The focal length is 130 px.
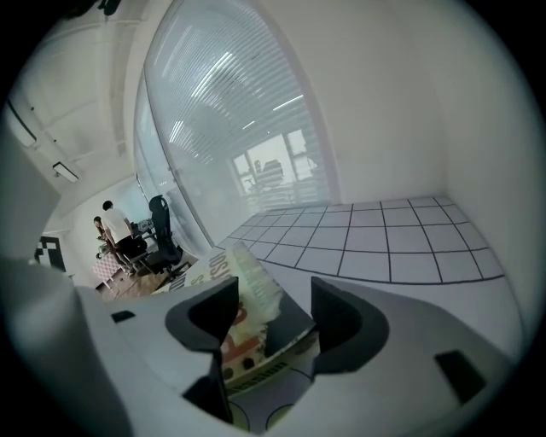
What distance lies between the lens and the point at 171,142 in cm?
66.6

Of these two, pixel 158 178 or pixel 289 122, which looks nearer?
pixel 289 122

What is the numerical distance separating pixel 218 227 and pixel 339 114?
850 millimetres

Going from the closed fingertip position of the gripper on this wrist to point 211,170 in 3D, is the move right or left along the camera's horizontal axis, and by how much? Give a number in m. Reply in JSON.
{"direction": "left", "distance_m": 0.294}

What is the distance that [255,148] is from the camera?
0.394m

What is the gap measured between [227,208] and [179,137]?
1.745 feet

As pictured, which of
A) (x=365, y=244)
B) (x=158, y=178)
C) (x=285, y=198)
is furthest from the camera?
(x=158, y=178)

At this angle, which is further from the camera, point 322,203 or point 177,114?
point 177,114

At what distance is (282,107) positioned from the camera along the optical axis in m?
0.284

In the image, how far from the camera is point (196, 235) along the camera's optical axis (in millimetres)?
1184

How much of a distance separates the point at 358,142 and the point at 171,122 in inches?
38.41

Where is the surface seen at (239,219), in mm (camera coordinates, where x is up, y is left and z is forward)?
(-12, 169, 648)

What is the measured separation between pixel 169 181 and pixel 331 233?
132.8 cm

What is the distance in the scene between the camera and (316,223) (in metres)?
0.291

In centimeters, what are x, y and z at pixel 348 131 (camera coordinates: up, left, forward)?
(19.1, -17.0, 23.1)

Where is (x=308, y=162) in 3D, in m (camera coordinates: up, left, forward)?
(0.150, -0.099, 0.329)

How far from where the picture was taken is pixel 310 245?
0.234m

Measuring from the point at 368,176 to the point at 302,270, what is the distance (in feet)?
0.850

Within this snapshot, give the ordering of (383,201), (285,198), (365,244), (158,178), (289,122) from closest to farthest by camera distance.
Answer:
(365,244)
(383,201)
(289,122)
(285,198)
(158,178)

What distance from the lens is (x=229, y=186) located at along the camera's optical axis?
1.837ft

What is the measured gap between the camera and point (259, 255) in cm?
26.4

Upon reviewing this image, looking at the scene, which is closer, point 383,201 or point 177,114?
point 383,201

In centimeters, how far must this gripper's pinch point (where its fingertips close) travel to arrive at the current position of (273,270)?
11.3

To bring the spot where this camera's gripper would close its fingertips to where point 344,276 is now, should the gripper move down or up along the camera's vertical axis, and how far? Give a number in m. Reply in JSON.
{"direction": "down", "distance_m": 0.025}

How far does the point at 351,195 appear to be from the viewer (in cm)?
29.5

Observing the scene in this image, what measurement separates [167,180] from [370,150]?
1430 millimetres

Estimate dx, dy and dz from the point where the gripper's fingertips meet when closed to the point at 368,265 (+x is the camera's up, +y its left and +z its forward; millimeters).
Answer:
(-13, -138, 39)
